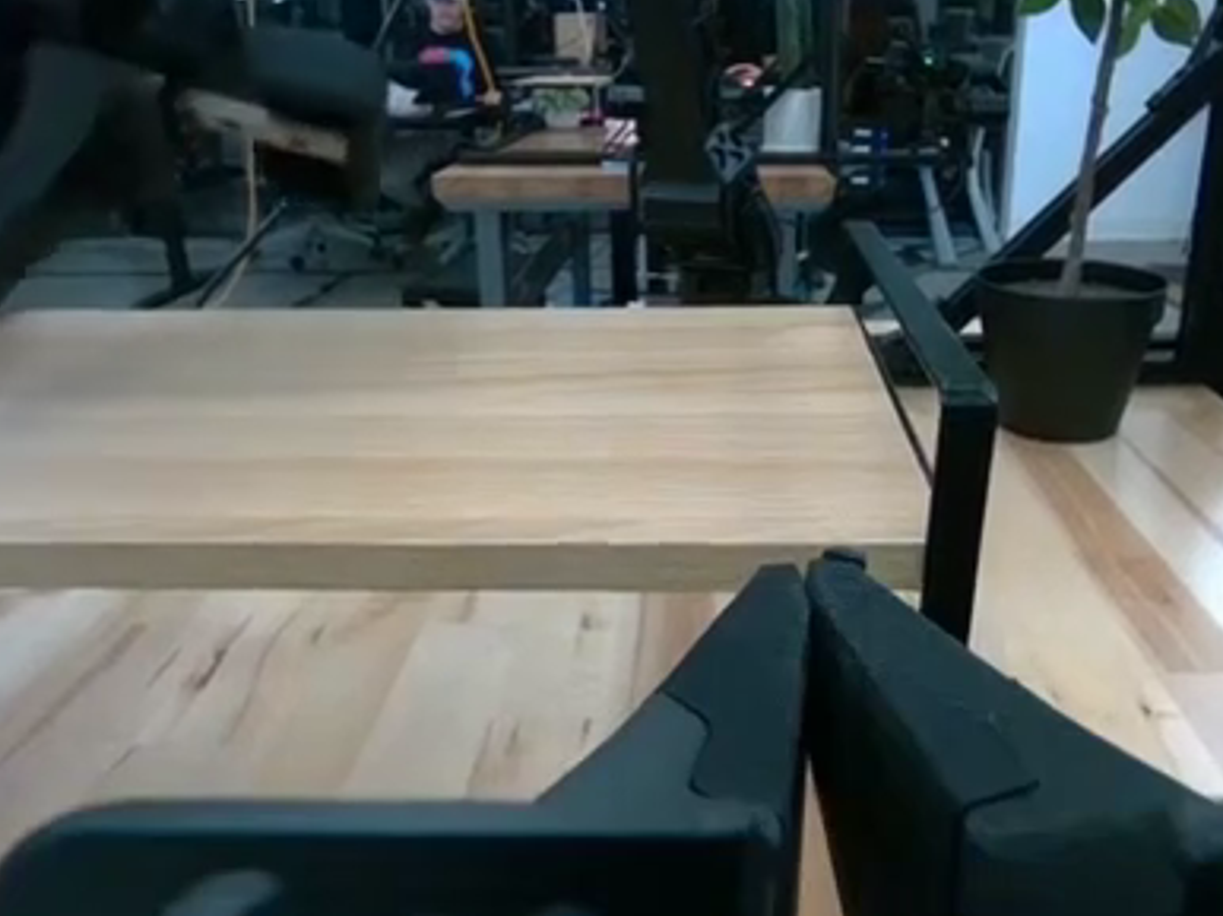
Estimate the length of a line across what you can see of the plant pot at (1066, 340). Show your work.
Physical span ≈ 9.2 cm
Edges: (1074, 299), (1074, 442)
Apparent span = 442 - 299 = 143 px
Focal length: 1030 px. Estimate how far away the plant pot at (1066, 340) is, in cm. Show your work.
Distance = focal length * physical span / apparent span = 1030 * 9.2 / 143 = 66.3 cm
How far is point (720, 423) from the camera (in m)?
0.257
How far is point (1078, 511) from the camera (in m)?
0.551
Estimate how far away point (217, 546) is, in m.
0.205
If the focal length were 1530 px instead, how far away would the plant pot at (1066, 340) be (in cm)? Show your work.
Distance = focal length * physical span / apparent span = 1530 * 9.2 / 143 = 98.4 cm
